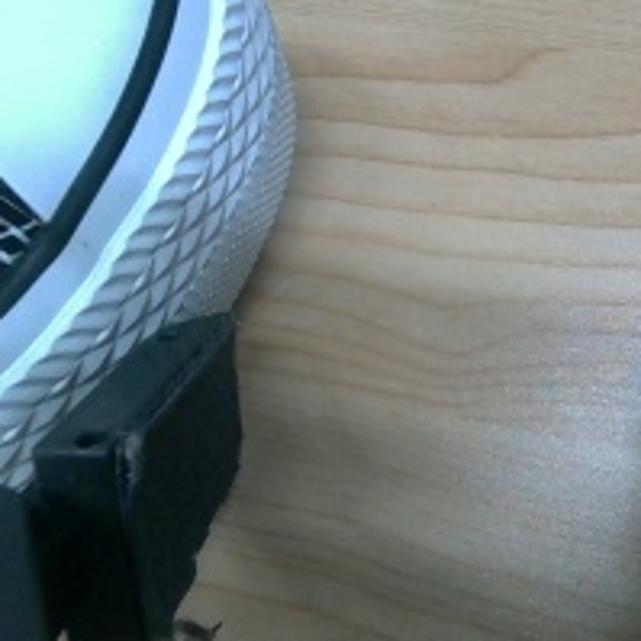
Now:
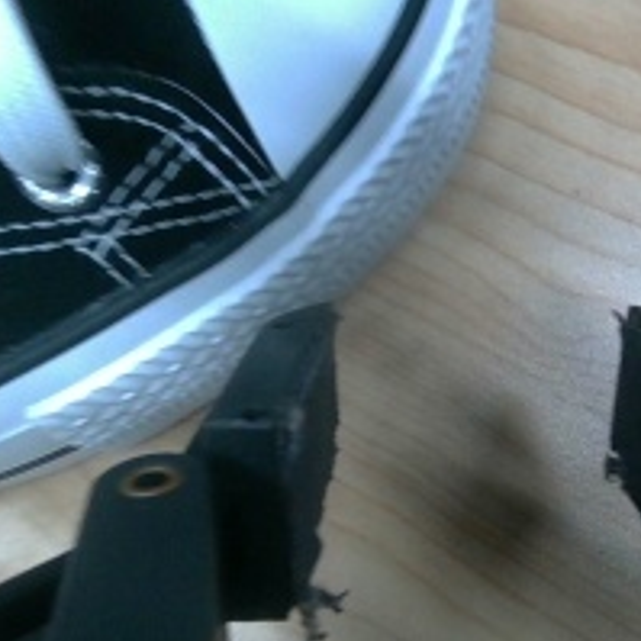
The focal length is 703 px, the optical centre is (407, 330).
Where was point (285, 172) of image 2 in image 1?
[46, 211]
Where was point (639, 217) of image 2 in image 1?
[506, 212]
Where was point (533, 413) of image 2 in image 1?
[450, 444]
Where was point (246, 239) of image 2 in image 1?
[16, 299]
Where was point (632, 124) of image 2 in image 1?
[472, 129]
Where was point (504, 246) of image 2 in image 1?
[369, 278]
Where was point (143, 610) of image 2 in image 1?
on the gripper
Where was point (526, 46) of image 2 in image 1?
[344, 90]
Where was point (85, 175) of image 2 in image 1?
out of view
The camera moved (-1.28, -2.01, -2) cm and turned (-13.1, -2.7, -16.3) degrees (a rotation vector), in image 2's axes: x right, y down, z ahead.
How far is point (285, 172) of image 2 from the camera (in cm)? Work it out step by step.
In image 1: (46, 211)
Lens distortion: small
Without the rotation = (46, 211) rotated by (13.1, 2.7, 16.3) degrees = (132, -59)
Disparity in y = -59 - 172 = -231 px
Pixels from centre = -59 - 330 = -389 px
Depth = (focal length * move down - pixels from centre * move ahead) / disparity = (703 * (-2.01) - (-389) * (-2)) / (-231) = (-1413.03 - 778) / (-231) = -2191.03 / (-231) = 9.5 cm
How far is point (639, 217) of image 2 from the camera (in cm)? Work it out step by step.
In image 1: (506, 212)
Lens distortion: small
Without the rotation = (506, 212) rotated by (13.1, 2.7, 16.3) degrees = (602, 78)
Disparity in y = 78 - 217 = -139 px
Pixels from centre = 78 - 330 = -252 px
Depth = (focal length * move down - pixels from centre * move ahead) / disparity = (703 * (-2.01) - (-252) * (-2)) / (-139) = (-1413.03 - 504) / (-139) = -1917.03 / (-139) = 13.8 cm
